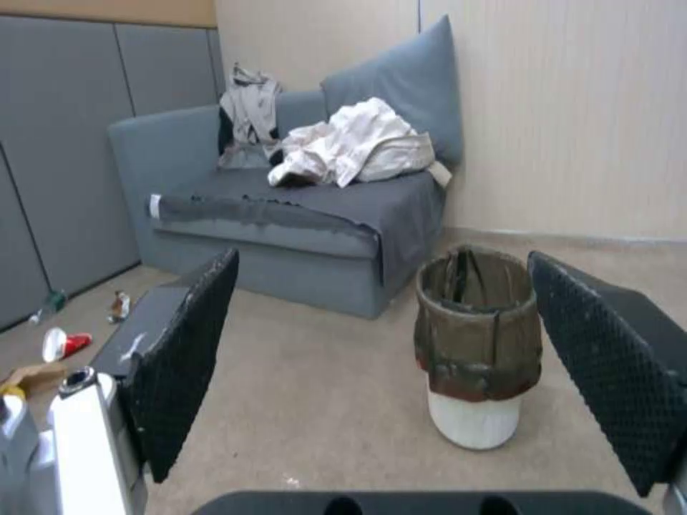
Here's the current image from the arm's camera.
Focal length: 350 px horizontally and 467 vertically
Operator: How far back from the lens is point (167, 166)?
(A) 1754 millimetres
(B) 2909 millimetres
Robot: A
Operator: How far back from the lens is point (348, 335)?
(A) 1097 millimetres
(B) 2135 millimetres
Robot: A
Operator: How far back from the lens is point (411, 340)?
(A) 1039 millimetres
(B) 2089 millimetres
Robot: A
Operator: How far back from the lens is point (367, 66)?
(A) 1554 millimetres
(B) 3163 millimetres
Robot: A
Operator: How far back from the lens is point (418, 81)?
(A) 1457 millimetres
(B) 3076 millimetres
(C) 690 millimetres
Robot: A
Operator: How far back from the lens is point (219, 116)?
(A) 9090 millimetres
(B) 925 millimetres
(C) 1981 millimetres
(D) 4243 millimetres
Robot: C
